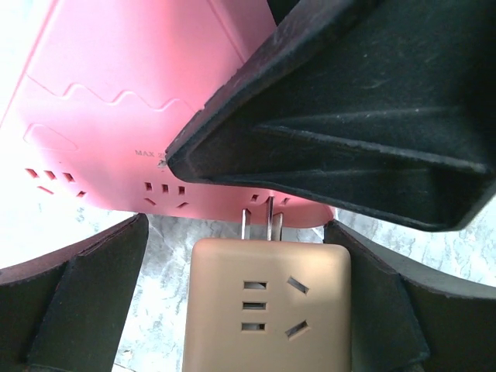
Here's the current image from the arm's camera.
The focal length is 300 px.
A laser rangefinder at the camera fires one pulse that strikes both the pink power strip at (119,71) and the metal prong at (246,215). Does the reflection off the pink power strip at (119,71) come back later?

no

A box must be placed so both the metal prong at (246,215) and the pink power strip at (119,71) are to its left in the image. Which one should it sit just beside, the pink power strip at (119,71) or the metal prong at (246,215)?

the metal prong

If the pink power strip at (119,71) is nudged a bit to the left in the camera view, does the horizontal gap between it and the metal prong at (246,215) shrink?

no

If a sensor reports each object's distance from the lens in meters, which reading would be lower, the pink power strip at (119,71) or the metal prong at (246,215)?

the pink power strip

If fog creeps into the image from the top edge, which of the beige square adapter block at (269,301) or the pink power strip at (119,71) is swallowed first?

the pink power strip

